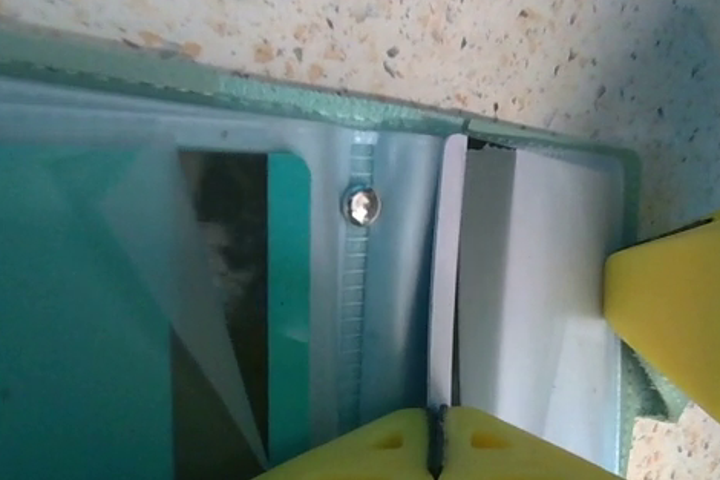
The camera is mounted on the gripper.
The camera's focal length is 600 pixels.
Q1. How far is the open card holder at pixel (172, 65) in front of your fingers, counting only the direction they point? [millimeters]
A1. About 8 millimeters.

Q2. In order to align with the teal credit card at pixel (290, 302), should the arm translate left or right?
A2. My answer: left.

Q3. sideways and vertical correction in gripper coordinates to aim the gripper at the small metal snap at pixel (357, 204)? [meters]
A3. It's 0.012 meters left and 0.035 meters up in the gripper's frame.

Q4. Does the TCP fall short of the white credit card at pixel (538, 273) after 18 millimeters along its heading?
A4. yes

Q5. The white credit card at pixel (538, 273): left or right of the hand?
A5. From what I can see, right.

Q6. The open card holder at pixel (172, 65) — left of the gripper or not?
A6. yes

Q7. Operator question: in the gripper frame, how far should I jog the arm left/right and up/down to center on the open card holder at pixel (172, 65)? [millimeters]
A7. Shift 34 millimeters left and 57 millimeters up.

